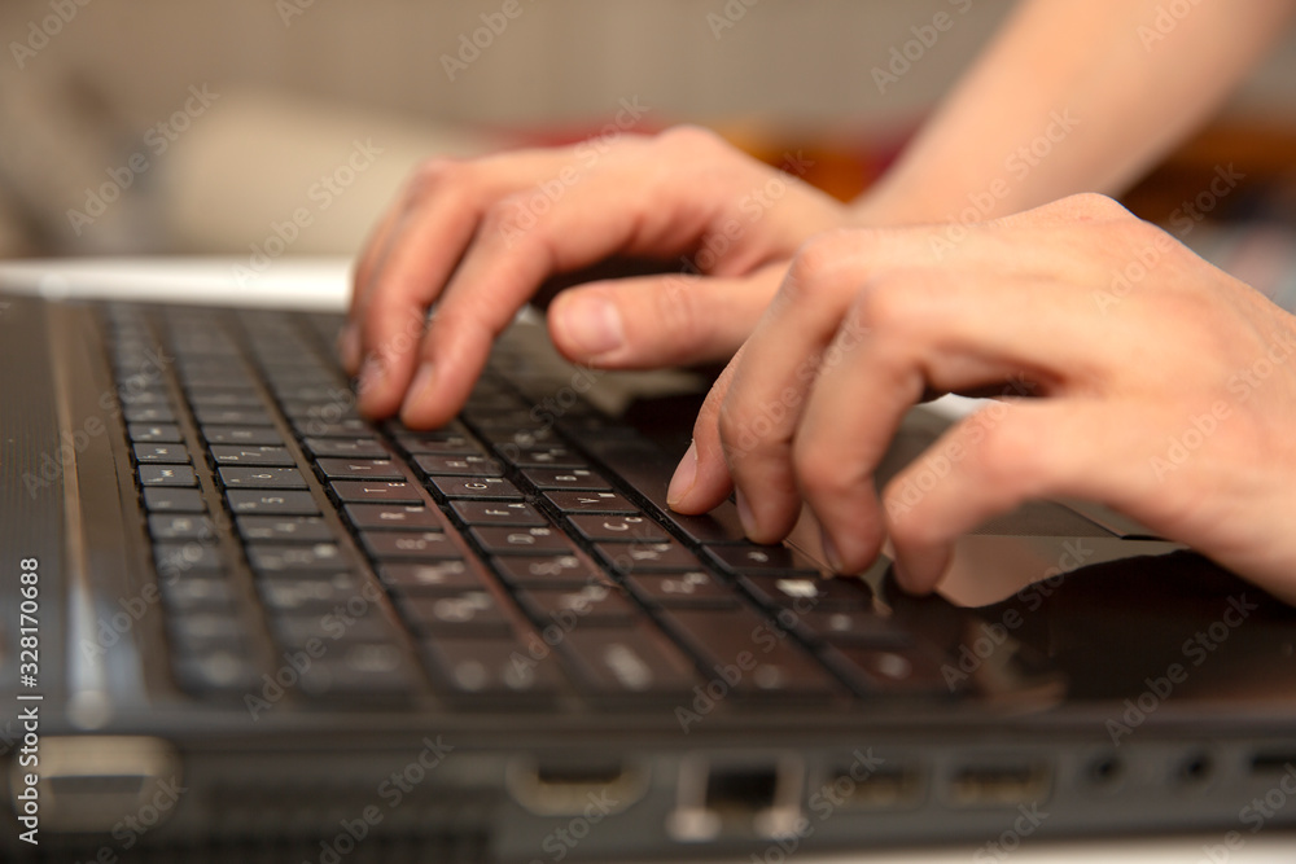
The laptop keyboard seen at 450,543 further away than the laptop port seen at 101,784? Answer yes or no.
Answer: yes
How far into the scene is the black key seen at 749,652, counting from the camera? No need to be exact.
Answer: The depth is 23 cm.
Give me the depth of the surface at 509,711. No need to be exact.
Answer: Estimated at 22 cm.
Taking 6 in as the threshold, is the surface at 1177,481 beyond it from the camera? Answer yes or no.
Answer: yes
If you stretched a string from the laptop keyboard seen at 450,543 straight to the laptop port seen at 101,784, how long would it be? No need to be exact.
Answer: 7 cm
